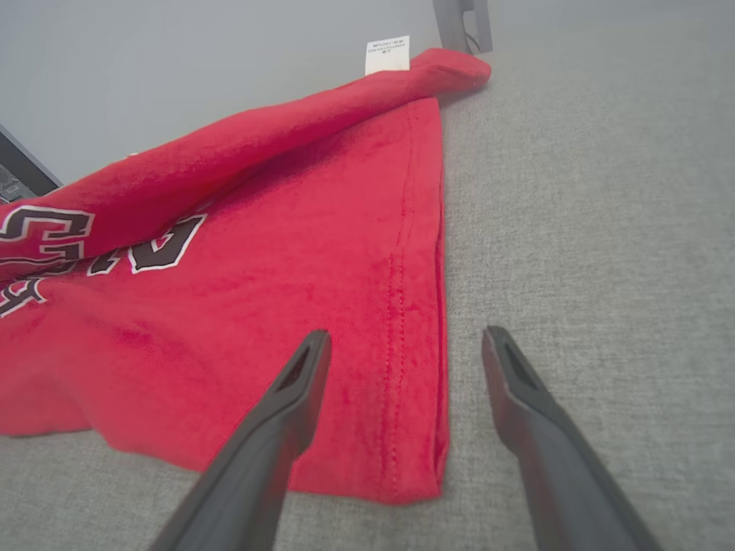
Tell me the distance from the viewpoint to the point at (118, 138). I'd say 0.746 m.
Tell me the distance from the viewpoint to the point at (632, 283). I'd say 0.103 m.
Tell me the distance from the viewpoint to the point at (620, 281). I'd say 0.105 m.
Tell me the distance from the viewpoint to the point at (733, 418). I'd say 0.073 m.
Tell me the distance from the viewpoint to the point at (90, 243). I'd say 0.213 m.
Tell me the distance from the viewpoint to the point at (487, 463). I'd say 0.089 m.
